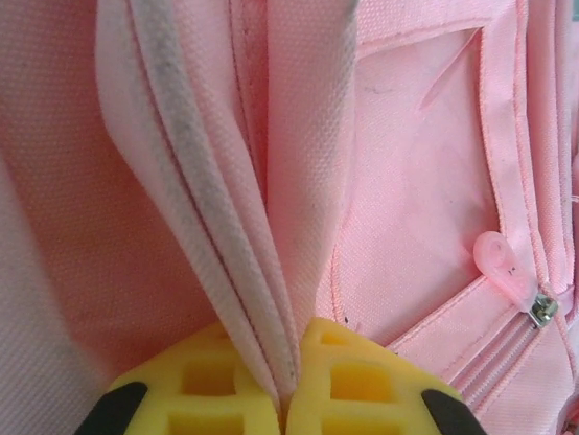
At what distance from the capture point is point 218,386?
7.2 centimetres

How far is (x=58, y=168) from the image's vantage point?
0.075m

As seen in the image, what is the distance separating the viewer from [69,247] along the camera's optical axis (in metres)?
0.080

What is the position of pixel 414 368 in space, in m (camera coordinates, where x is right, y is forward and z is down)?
(0.021, 0.071, 0.026)

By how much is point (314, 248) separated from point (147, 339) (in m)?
0.042

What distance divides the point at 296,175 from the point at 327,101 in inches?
0.57

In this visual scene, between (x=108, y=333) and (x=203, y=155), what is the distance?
0.048m

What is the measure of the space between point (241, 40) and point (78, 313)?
63 mm

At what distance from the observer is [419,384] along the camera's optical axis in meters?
0.066

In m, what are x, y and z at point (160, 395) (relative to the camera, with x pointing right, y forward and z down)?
(-0.020, 0.061, 0.027)

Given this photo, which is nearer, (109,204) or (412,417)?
(412,417)

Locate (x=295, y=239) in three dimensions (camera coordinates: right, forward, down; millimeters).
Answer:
(1, 81, 4)

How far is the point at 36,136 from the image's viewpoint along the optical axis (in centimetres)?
7.2

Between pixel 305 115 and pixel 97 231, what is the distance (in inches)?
1.86

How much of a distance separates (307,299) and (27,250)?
55 millimetres

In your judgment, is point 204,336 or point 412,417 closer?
point 412,417

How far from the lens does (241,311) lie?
67 mm

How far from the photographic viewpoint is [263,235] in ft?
0.232

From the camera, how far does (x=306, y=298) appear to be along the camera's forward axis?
84 mm

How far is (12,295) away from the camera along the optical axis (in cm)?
7.4
